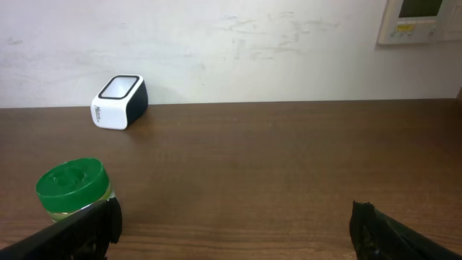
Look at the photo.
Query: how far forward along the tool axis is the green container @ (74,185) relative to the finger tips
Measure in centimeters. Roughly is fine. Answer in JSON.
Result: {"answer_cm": 12}
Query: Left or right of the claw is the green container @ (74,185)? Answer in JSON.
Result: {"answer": "left"}
